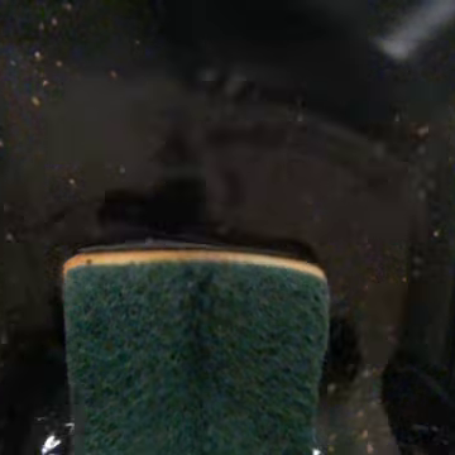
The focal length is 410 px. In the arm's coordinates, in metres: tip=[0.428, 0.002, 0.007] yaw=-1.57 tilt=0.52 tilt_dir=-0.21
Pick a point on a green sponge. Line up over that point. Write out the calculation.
Green sponge: pixel (195, 354)
Spot straight below the gripper: (203, 368)
Gap right in the image: about -0.002 m
Gap up in the image: about 0.003 m
Image right, in the arm's axes = (cos(yaw), sin(yaw)) = (cos(-1.57), sin(-1.57)) = (0.001, -1.000)
Image up, in the arm's axes = (-sin(yaw), cos(yaw)) = (1.000, 0.001)
Move = gap right * image right + gap up * image up = -0.002 * (0.001, -1.000) + 0.003 * (1.000, 0.001) = (0.003, 0.002) m
New position = tip + move = (0.428, 0.002) + (0.003, 0.002) = (0.431, 0.004) m
Distance to move = sqrt(0.003^2 + 0.002^2) = 0.004 m
Already lined up (within 0.02 m)? 0.004 < 0.02, so yes
